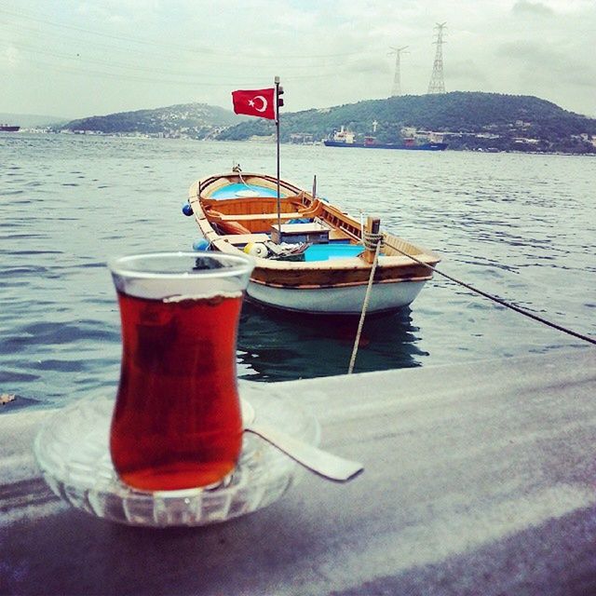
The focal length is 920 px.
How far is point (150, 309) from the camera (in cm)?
35.0
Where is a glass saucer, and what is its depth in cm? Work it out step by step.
Position in the image: (123, 503)
Edge pixels: (42, 469), (296, 464)
Size in pixels = sqrt((296 - 42)**2 + (469 - 464)**2) = 254 px
Actual size ~ 9.7 cm
Depth = focal length * actual size / size in pixels = 920 * 9.7 / 254 = 35.1 cm
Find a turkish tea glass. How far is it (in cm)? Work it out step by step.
Position in the image: (178, 368)
Edge pixels: (172, 489), (183, 252)
Size in pixels = sqrt((183 - 172)**2 + (489 - 252)**2) = 237 px
Actual size ~ 9.1 cm
Depth = focal length * actual size / size in pixels = 920 * 9.1 / 237 = 35.3 cm
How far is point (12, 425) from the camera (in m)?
0.37
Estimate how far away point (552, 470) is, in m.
0.36
